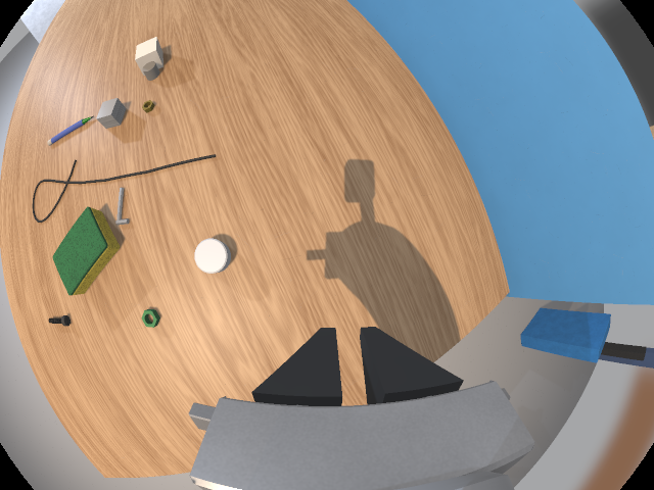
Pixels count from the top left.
(1) Along the gripper's pointing direction, would the block at x=111, y=113 lie beyond a 72mm advance?
Solution: yes
(2) how do i move the hand so it points straight at the hex key at x=120, y=206, left/right and up/down
Solution: 263mm left and 54mm up
(3) Which side of the fingers is the cylinder at x=150, y=70 on, and how far over?
Solution: 267mm left
(4) In the camera on the hand, the cylinder at x=150, y=70 is how much up or down from the gripper center line?
Solution: 252mm up
